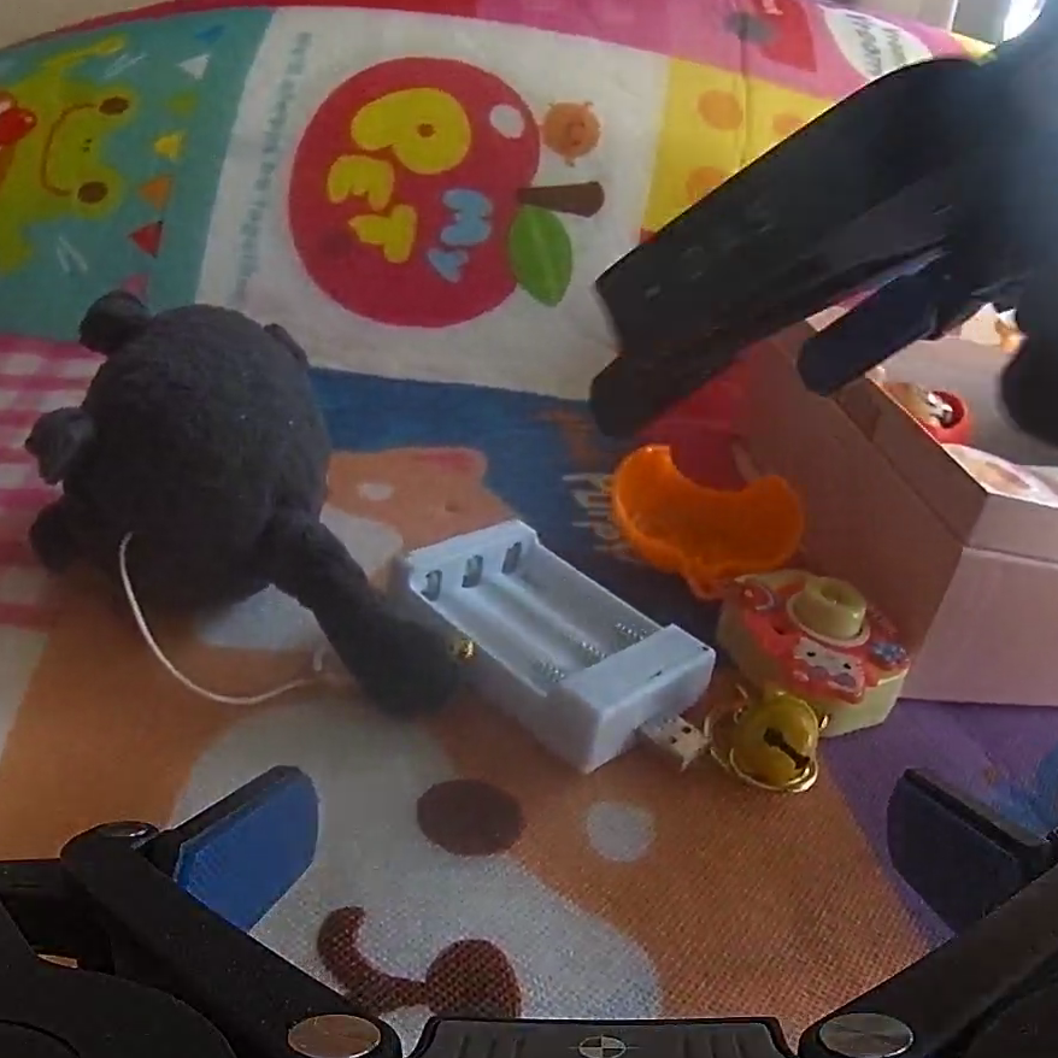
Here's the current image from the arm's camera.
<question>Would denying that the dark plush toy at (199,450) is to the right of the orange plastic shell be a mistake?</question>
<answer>no</answer>
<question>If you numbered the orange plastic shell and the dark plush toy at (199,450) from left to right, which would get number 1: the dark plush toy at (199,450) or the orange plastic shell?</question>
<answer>the dark plush toy</answer>
